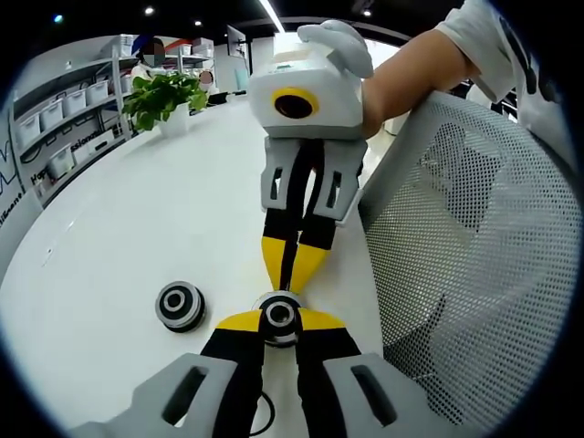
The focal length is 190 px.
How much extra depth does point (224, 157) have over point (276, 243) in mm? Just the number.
238
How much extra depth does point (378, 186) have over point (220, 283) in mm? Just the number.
77
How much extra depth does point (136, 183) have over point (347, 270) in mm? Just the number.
157
